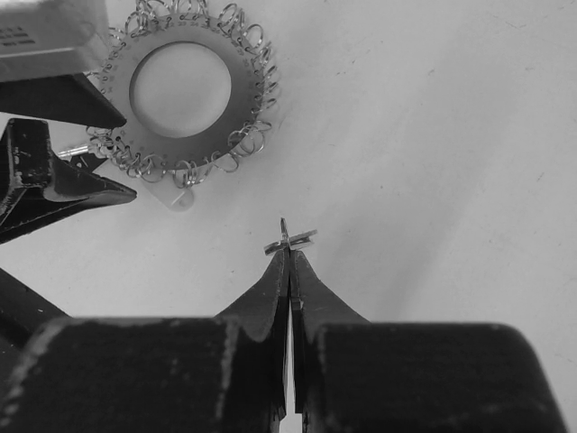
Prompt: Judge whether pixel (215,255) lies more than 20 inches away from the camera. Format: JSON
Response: {"result": false}

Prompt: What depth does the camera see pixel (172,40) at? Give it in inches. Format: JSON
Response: {"result_in": 11.8}

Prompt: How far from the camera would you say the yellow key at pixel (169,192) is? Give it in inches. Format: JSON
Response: {"result_in": 11.1}

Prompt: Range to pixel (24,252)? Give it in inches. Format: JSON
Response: {"result_in": 11.4}

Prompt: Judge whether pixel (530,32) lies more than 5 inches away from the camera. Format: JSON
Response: {"result": true}

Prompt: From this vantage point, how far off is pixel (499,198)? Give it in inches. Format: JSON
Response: {"result_in": 10.7}

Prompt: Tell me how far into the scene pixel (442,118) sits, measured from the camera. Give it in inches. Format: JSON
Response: {"result_in": 11.1}

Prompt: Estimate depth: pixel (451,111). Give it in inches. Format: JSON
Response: {"result_in": 11.1}

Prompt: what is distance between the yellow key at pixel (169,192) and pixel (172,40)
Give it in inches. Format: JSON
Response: {"result_in": 5.2}

